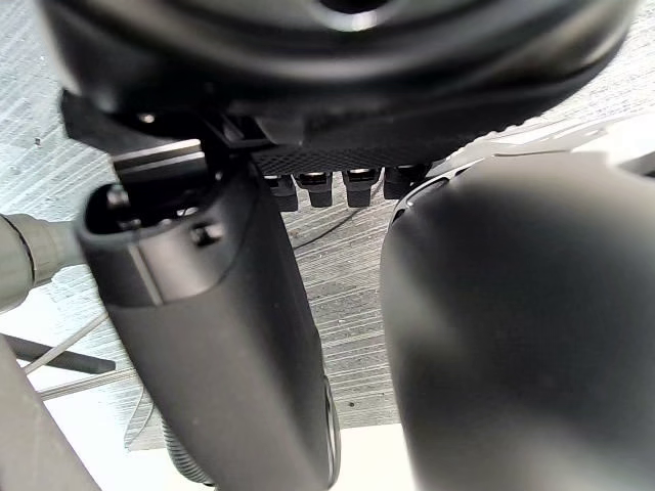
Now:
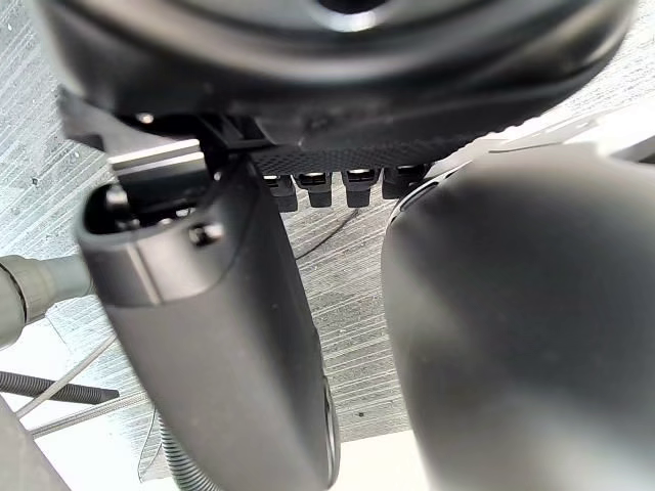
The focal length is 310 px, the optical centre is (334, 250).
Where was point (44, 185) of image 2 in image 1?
[47, 147]
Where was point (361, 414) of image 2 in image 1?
[352, 404]
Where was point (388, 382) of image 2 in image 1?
[381, 375]
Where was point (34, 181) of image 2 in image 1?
[37, 141]
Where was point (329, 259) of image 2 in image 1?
[334, 248]
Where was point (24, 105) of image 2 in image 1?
[31, 62]
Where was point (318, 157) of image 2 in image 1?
on the gripper
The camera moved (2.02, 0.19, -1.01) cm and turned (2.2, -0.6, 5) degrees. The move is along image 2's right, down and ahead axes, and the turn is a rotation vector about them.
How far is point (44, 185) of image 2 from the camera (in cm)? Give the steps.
In image 1: (47, 147)
Lens distortion: small
Without the rotation = (47, 147) rotated by (-2.2, 0.6, -5) degrees = (49, 186)
Parallax in x = 49 - 44 = 5 px, too small to triangulate
Depth ≈ 77.9 cm
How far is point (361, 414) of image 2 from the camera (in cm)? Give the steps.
In image 1: (352, 404)
Lens distortion: small
Without the rotation = (352, 404) rotated by (-2.2, 0.6, -5) degrees = (370, 417)
Parallax in x = 370 - 361 = 9 px, too small to triangulate
Depth ≈ 75.0 cm
